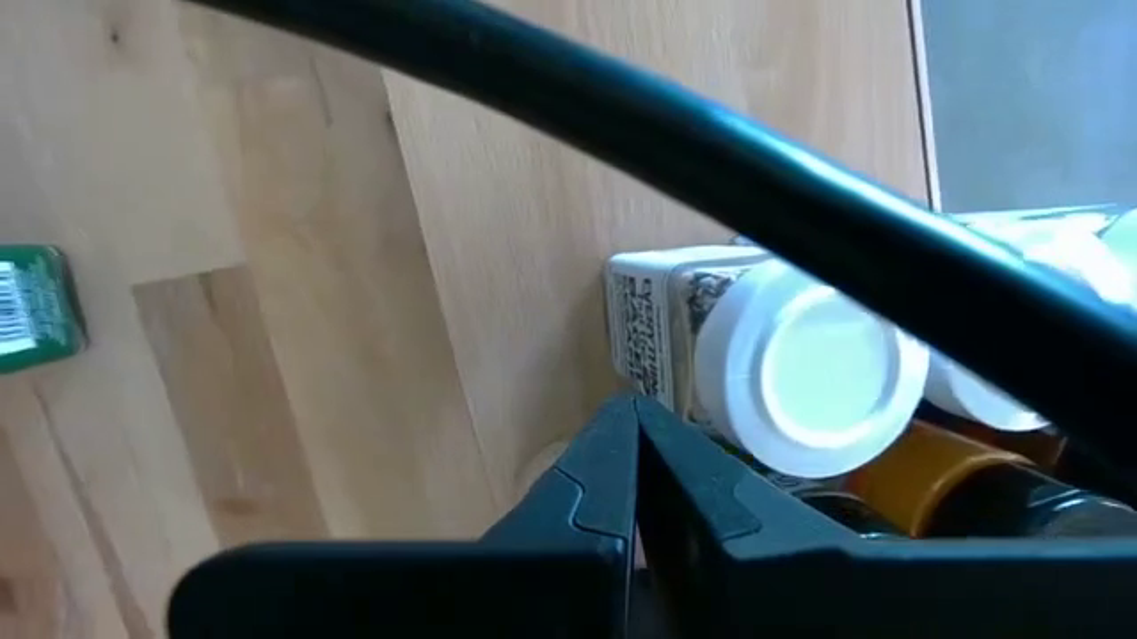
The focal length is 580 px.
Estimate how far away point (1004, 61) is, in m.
1.04
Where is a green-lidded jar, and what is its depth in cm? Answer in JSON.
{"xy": [41, 322], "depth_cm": 19.6}
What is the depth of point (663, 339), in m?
0.15
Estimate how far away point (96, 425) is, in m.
0.23
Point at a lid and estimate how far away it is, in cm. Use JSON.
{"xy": [811, 371], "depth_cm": 10.7}
